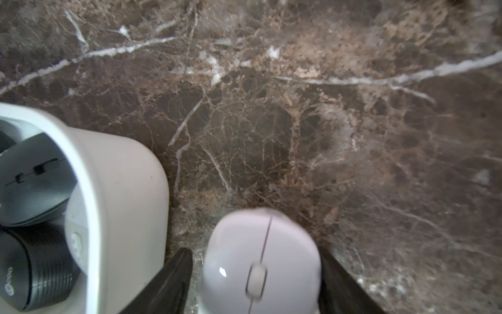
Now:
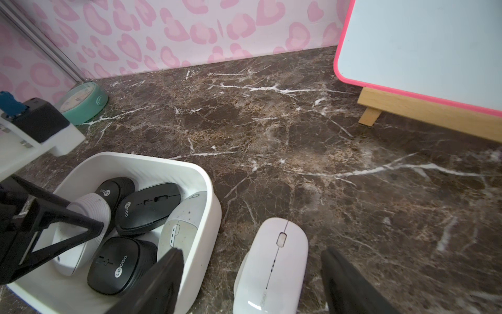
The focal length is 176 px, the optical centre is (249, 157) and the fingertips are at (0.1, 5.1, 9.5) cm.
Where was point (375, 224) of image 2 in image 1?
[454, 185]
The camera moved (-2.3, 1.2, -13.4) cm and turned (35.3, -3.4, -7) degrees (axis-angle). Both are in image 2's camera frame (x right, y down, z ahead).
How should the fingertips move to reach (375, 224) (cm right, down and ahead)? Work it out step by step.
Same point in image 1: (454, 185)
Lens distortion: small
Without the rotation = (454, 185) rotated by (-35.3, 3.4, 7) degrees = (578, 391)
Parallax in x = 578 - 375 = 203 px
Pixels from centre = 578 - 249 = 329 px
Depth = (focal length × move right - pixels from centre × move ahead) / parallax = (176 × (-2.3) - 329 × (-13.4)) / 203 = (-404.8 - (-4408.6)) / 203 = 4003.8 / 203 = 19.7 cm
Right of the camera ≈ 14.1 cm
Down from the camera ≈ 7.0 cm
Offset = (right, down, depth) - fingertips = (14.1, 7.0, 19.7) - (0.1, 5.1, 9.5) = (14.0, 1.9, 10.2) cm
Would the fingertips close on that exact spot? no
